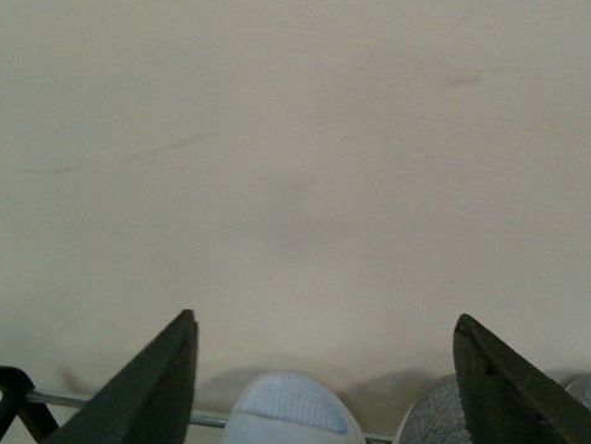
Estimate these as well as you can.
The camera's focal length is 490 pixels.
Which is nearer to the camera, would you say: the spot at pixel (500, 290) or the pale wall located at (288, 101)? the pale wall located at (288, 101)
